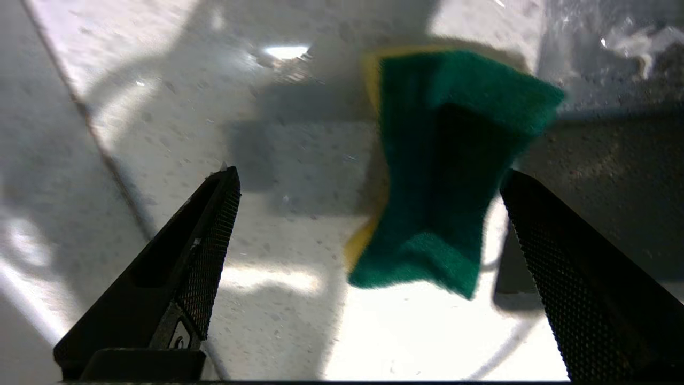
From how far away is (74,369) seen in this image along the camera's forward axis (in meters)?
0.060

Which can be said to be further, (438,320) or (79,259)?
(438,320)

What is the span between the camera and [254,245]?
17.0 cm

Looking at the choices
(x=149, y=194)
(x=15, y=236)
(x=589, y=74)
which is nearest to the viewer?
(x=15, y=236)

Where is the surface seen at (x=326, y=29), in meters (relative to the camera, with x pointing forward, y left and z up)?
(0.117, 0.005, 0.057)

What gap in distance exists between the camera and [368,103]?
0.131 meters

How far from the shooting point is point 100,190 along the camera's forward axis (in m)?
0.133

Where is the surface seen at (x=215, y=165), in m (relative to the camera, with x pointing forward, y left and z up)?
(0.145, 0.053, 0.013)

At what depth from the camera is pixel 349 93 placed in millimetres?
129

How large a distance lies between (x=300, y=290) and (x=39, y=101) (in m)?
0.133

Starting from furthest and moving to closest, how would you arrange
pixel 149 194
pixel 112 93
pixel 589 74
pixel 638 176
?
pixel 589 74 → pixel 638 176 → pixel 149 194 → pixel 112 93

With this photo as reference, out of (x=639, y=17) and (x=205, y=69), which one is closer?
(x=205, y=69)

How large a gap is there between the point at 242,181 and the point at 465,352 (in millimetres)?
164

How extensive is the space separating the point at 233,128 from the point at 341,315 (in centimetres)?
11.8

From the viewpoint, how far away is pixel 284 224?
0.163 m

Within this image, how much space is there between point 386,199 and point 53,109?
0.414 ft

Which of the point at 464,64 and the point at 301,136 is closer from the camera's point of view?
the point at 464,64

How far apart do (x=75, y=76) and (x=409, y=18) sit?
0.118m

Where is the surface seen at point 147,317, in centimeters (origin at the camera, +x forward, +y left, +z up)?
(6.7, 3.8, -2.4)

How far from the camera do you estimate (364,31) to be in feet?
0.386

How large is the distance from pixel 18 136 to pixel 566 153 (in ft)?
0.744

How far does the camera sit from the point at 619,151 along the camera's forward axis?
0.188 m

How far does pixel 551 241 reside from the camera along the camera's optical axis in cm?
8.7
